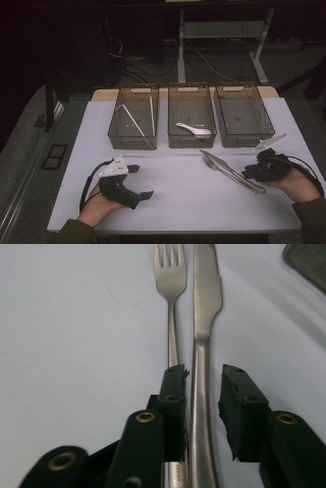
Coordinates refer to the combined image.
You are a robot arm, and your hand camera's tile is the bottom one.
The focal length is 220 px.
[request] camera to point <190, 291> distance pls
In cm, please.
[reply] about 16.2 cm
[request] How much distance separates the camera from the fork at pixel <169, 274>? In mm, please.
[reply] about 167 mm
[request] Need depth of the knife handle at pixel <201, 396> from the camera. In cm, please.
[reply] about 13.9 cm
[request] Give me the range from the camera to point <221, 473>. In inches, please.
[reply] about 5.0 in
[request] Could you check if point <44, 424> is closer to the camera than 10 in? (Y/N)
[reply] Y
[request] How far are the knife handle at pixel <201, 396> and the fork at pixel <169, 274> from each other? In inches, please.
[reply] about 3.7 in
